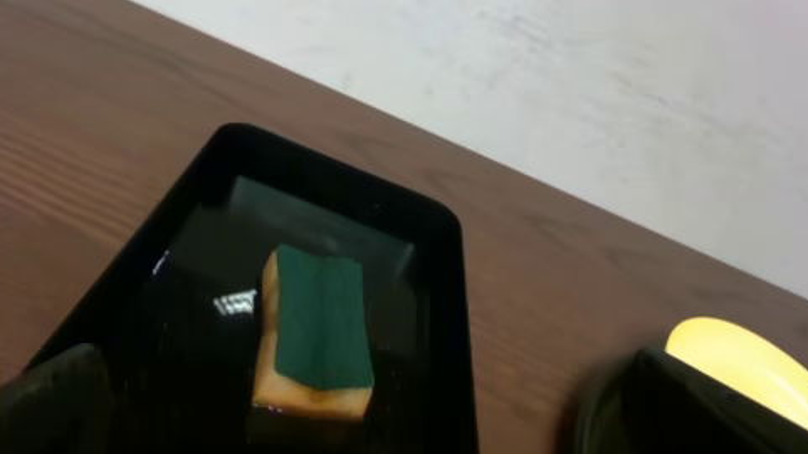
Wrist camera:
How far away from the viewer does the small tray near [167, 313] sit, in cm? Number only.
29.0
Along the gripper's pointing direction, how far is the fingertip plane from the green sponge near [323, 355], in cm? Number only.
13.1
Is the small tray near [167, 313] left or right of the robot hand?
left
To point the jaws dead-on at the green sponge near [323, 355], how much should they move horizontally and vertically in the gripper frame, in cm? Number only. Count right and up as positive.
-2.1, -12.0
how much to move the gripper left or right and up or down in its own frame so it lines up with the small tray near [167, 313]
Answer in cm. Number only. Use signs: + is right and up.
-10.6, -11.8
